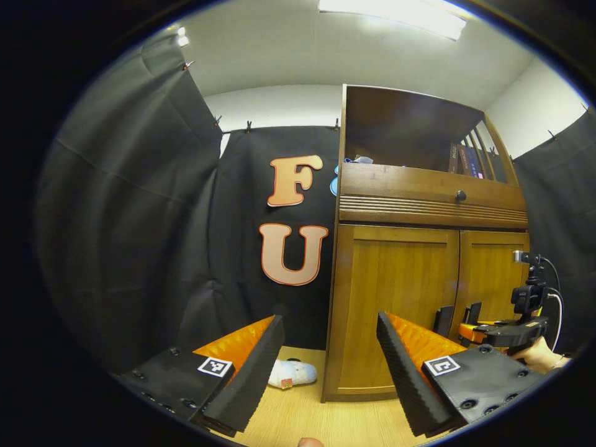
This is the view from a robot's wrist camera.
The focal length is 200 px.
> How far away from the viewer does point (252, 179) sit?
roughly 106.0 centimeters
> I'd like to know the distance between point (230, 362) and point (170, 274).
roughly 81.3 centimeters
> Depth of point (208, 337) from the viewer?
roughly 75.3 centimeters
